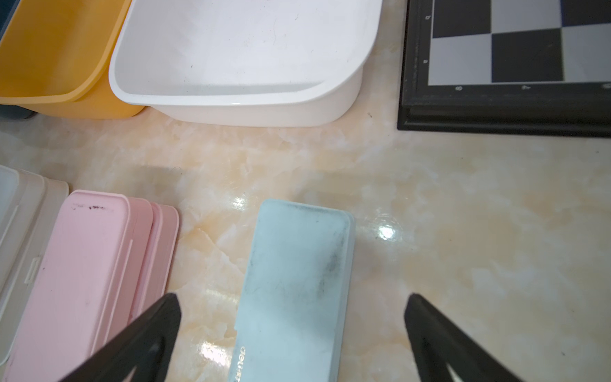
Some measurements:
- Which one is deeper in the image, the black-and-white chessboard at (514, 52) or point (441, 350)?
- the black-and-white chessboard at (514, 52)
- How far back from the lens is point (411, 19)?
- approx. 17.9 cm
- Tell me if point (356, 104) is nearer to the camera than 30 cm. Write 1 for yes and 0 for no.
- 1
